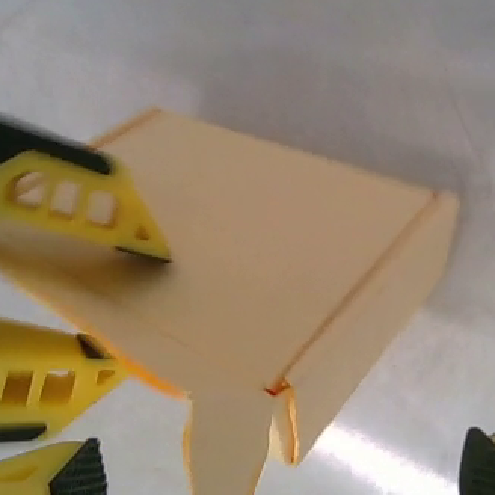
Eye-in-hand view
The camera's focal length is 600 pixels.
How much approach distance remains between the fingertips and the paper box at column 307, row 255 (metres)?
0.103 m
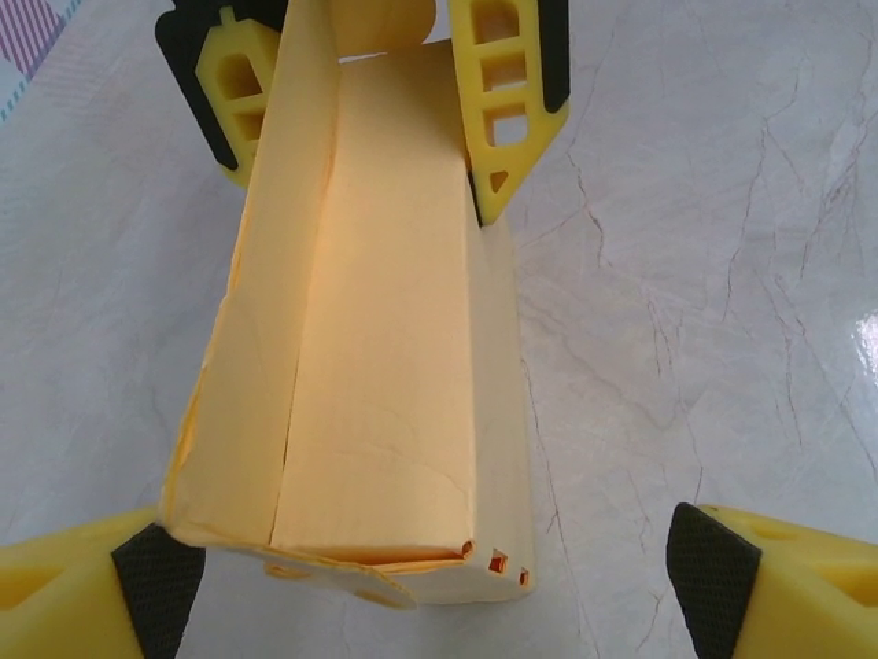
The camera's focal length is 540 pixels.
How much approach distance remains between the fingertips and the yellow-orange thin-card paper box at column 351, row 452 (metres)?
0.016 m
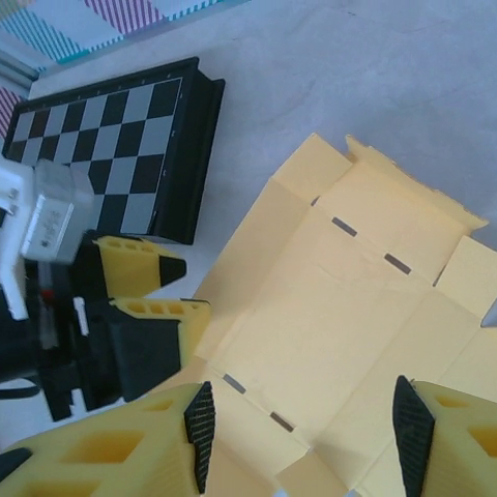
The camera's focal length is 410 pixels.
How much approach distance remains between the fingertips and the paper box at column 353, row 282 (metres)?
0.195 m
